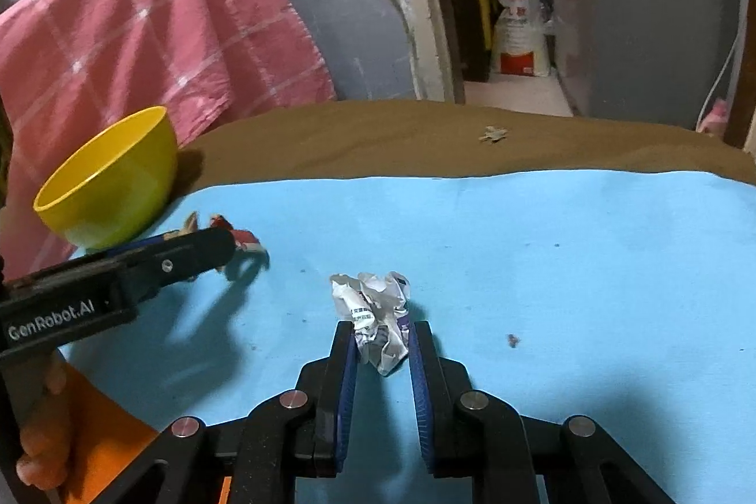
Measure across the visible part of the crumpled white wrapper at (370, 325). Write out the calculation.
Physical size ~ 3.3 cm
Edge pixels: (369, 272), (371, 365)
Size in pixels = sqrt((371 - 369)**2 + (365 - 272)**2) = 93 px
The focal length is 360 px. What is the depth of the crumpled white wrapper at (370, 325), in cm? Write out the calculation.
Distance = focal length * physical size / size in pixels = 360 * 3.3 / 93 = 12.8 cm
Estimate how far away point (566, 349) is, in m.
0.10
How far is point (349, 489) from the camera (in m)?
0.10
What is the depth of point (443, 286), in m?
0.14
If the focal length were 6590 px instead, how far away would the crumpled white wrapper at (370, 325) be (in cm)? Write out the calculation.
Distance = focal length * physical size / size in pixels = 6590 * 3.3 / 93 = 233.8 cm
